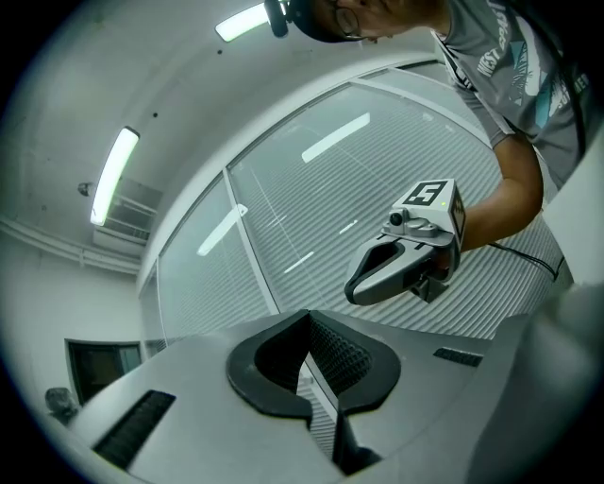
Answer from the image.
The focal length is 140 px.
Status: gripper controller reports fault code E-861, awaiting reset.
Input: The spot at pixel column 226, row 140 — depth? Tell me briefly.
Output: 46.6 in from the camera.
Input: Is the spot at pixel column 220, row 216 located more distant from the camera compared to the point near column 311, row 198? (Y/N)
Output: Y
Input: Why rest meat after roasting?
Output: Resting lets the juices settle so the meat stays moist when cut.
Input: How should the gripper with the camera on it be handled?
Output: Hold it firmly by its handle and avoid bumping the camera or tugging the cable.
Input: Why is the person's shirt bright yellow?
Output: The shirt isn't yellow; it's grey with a printed design.
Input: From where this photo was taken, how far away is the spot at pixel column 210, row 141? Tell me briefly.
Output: I'd estimate 48.1 in.
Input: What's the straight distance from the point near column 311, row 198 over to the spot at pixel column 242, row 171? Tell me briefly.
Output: Roughly 24.6 in in a straight line.
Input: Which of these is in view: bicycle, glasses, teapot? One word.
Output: Glasses
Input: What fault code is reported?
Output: E-861
